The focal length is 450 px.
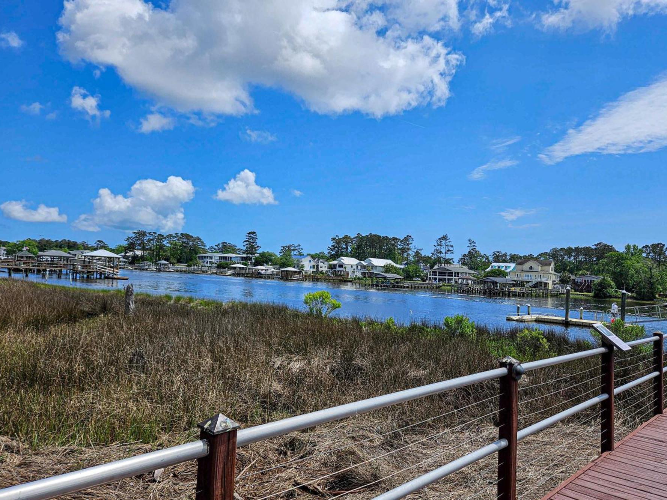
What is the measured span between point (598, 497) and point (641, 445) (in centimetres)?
142

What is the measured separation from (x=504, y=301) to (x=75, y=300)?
4747 centimetres

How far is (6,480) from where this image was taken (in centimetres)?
335

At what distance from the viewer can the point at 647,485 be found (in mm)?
3148

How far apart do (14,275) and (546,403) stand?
64023 mm

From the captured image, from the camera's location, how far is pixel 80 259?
70.5 m

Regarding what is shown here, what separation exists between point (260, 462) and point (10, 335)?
693cm

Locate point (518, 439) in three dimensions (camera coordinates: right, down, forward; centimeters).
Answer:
(111, 114, 265)

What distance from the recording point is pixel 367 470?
4158 millimetres

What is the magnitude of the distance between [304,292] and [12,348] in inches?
1702

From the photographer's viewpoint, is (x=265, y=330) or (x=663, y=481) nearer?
(x=663, y=481)

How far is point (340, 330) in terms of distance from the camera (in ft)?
36.0

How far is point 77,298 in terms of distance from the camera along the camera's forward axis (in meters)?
17.3

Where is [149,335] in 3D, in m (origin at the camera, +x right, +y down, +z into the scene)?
(-3.63, 1.70, 8.96)

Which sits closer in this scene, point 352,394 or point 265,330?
point 352,394

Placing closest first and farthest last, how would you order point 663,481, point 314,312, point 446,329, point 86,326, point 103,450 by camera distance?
point 663,481 → point 103,450 → point 86,326 → point 446,329 → point 314,312

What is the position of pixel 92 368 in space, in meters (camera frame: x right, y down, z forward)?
(-3.44, 1.70, 6.51)

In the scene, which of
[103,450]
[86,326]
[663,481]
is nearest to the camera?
[663,481]

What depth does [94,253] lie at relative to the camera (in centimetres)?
6039

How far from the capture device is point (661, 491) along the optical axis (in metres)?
3.07

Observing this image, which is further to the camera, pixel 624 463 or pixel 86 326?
pixel 86 326

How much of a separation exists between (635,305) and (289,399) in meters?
57.7

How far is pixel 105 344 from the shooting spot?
771 cm
